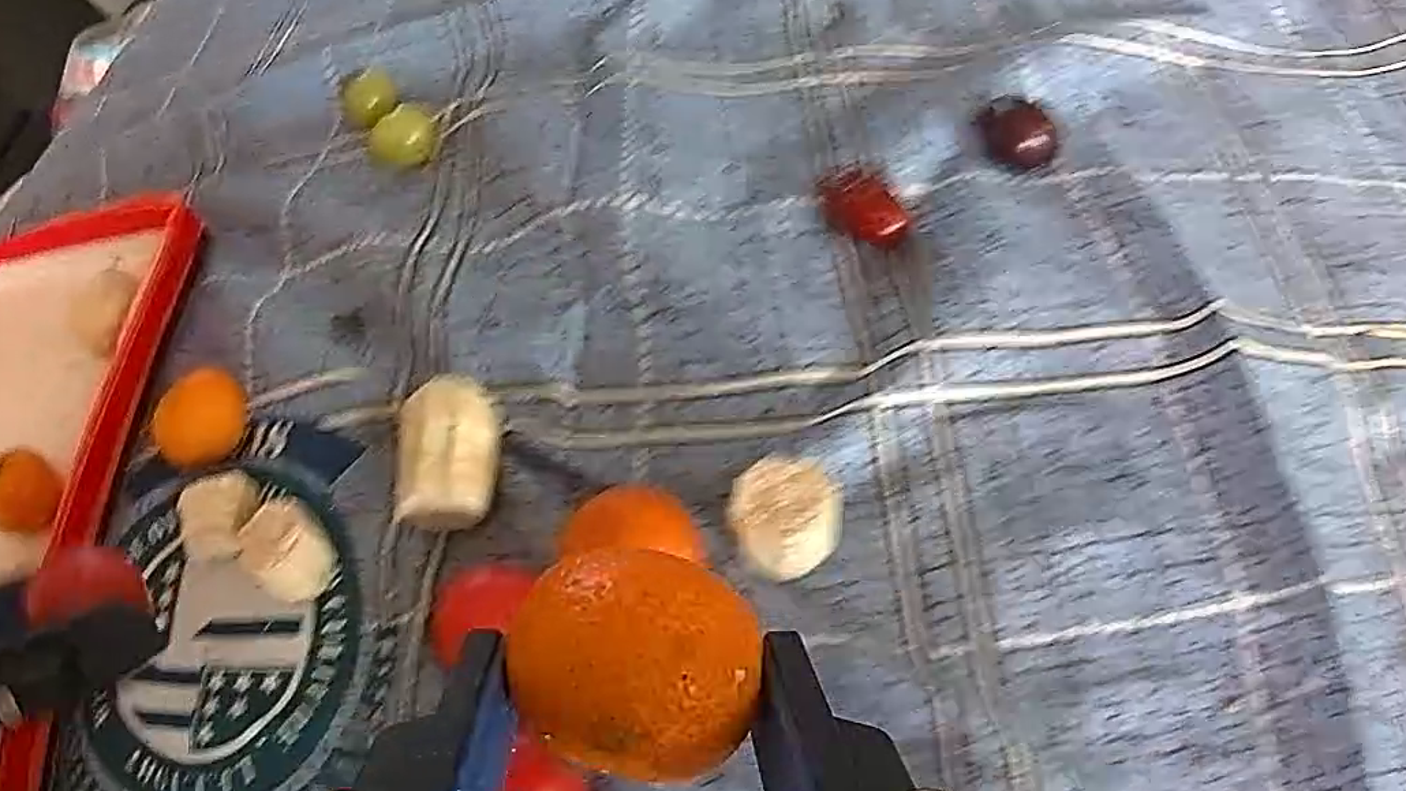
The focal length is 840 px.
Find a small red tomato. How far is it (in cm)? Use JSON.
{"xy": [479, 597], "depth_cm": 20.0}
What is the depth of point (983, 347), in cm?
22.4
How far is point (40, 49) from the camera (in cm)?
99.7
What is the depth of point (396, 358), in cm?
28.0
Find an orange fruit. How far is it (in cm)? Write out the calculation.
Position in the image: (631, 653)
Edges: (505, 644), (759, 681)
Size in pixels = sqrt((759 - 505)^2 + (681 - 644)^2) = 257 px
Actual size ≈ 3.3 cm
Distance = focal length * actual size / size in pixels = 840 * 3.3 / 257 = 10.8 cm
